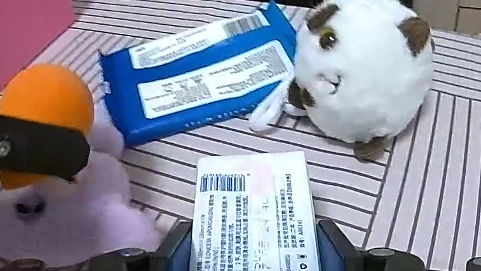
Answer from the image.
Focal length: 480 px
To crop the purple plush seen at column 55, row 221 out of the photo while keeping the white plush seen at column 362, row 89, which edge should you trim from: bottom or top?
Answer:
bottom
If someone named the wrong side of the purple plush seen at column 55, row 221 for the white plush seen at column 362, row 89 from the camera's view, which side would a correction say: right or left?
Answer:
right
